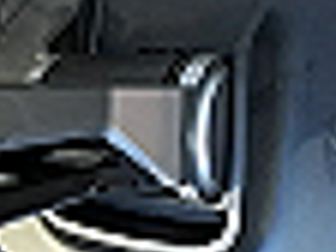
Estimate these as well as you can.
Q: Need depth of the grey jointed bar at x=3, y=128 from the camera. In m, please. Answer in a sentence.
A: The z-distance from the camera to the grey jointed bar at x=3, y=128 is 0.245 metres.
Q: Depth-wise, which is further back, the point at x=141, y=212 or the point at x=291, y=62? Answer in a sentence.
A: Comparing the point at x=141, y=212 with the point at x=291, y=62, the object at greater depth is the point at x=141, y=212.
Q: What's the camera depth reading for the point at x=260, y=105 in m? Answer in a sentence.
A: The distance between the lens and the point at x=260, y=105 is 0.455 metres.
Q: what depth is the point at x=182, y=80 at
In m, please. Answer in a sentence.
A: Looking through the camera, the point at x=182, y=80 is about 0.400 metres away.
